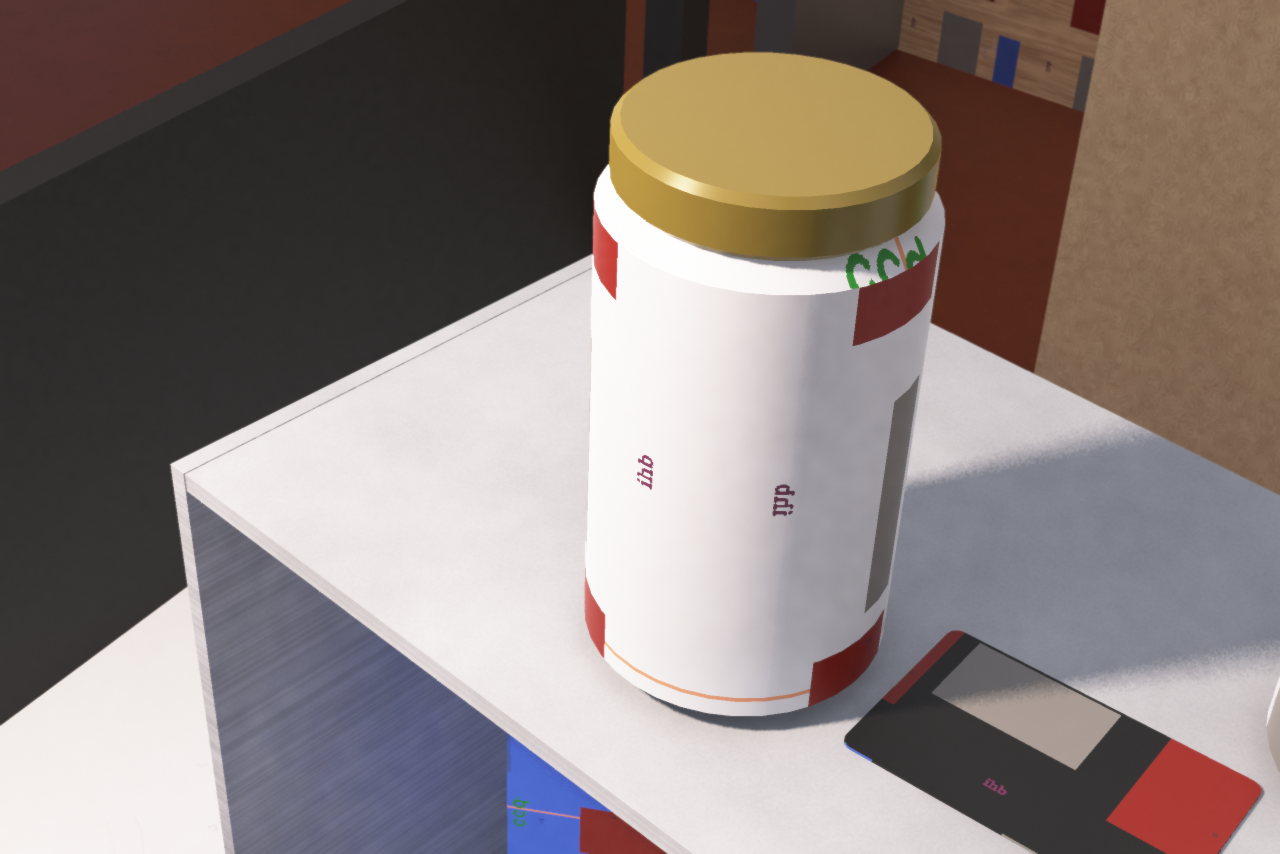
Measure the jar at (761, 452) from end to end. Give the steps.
Actual size ≈ 15.6 cm
Edges: (754, 715), (774, 53)
Apparent size = √((774 - 754)² + (715 - 53)²) = 662 px
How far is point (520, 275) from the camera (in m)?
1.045
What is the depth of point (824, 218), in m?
0.376
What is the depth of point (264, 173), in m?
0.829
